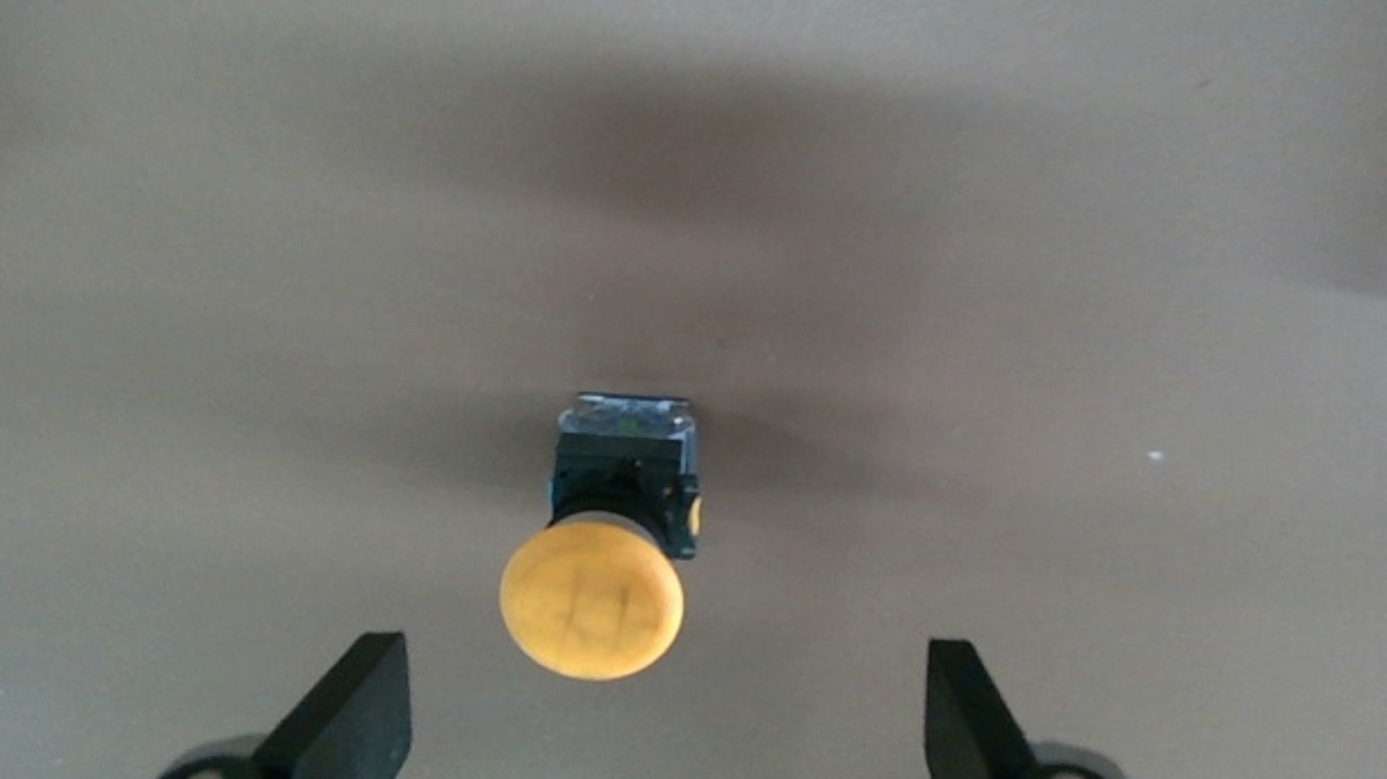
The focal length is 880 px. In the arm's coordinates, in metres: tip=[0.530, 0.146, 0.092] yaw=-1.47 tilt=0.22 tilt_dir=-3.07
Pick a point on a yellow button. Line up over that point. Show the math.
Yellow button: pixel (588, 588)
Going straight down, the gripper lands at: (683, 581)
Offset right in the image ≈ -0.020 m
Offset up in the image ≈ 0.001 m
Image right, in the arm's axes = (cos(yaw), sin(yaw)) = (cos(-1.47), sin(-1.47)) = (0.101, -0.995)
Image up, in the arm's axes = (-sin(yaw), cos(yaw)) = (0.995, 0.101)
Move = offset right × image right + offset up × image up = -0.020 × (0.101, -0.995) + 0.001 × (0.995, 0.101) = (-0.001, 0.020) m
New position = tip + move = (0.530, 0.146) + (-0.001, 0.020) = (0.529, 0.166) m
Distance to move = √((-0.001)² + 0.020²) = 0.02002 m
Lined up already (within 0.02 m)? 0.02002 ≥ 0.02, so no
